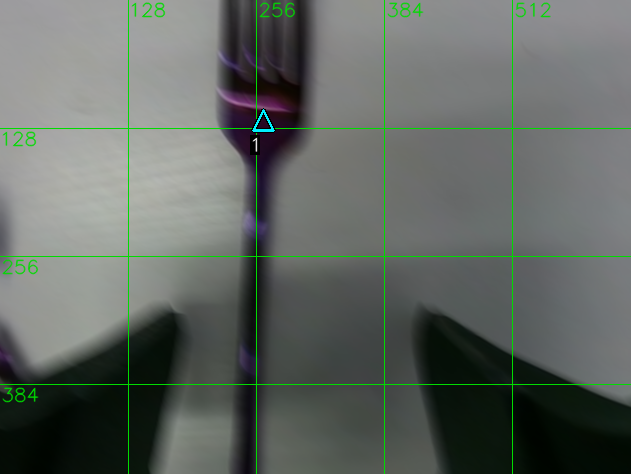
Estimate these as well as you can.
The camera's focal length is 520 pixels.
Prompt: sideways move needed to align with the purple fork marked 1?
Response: Seen from the wrist camera, the purple fork marked 1 is offset from the fingertips by 0.01 meters to the left.

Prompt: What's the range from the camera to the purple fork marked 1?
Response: The purple fork marked 1 lies at roughly 0.15 meters from the camera.

